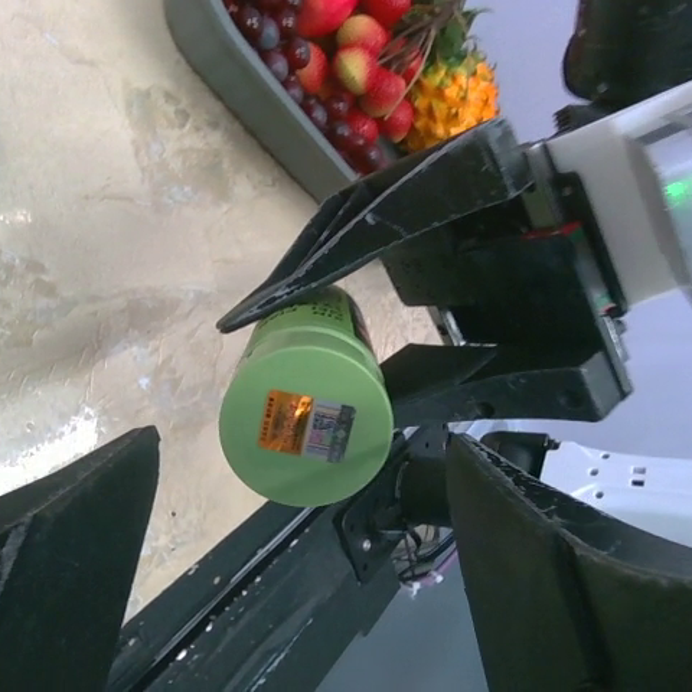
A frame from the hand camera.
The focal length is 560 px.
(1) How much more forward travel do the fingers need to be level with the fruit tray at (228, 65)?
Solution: ~11.7 inches
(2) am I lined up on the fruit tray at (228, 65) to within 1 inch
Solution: Nope
